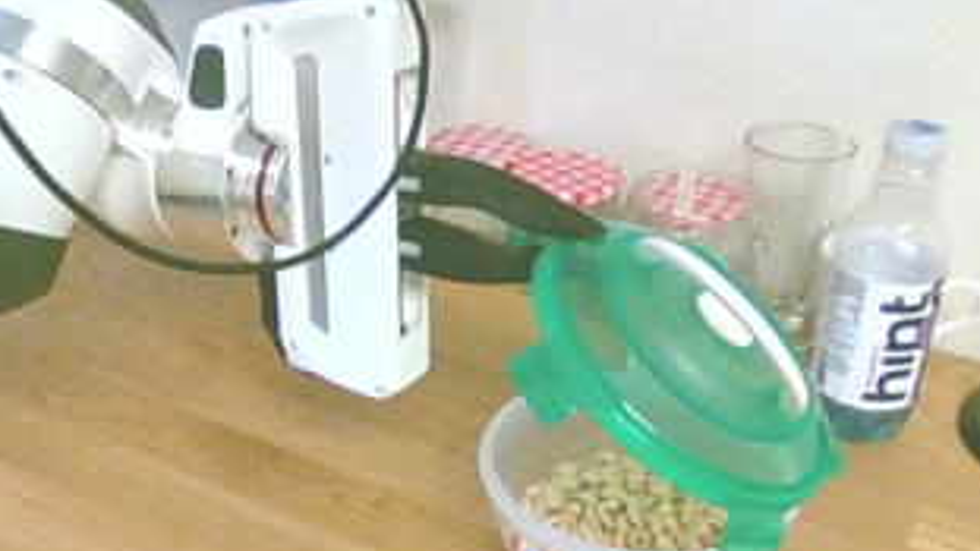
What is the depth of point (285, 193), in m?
0.597
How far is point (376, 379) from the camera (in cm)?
61.3
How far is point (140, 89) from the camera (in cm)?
60.2
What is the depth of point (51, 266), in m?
0.573
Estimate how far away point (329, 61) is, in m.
0.556
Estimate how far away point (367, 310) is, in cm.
59.9
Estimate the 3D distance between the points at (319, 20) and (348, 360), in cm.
17.2
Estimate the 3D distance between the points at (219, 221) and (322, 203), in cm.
5.3
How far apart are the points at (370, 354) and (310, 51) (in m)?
0.151
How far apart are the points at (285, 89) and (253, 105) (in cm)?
1.7
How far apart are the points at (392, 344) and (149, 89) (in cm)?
17.6
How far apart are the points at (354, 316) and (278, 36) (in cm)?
14.0
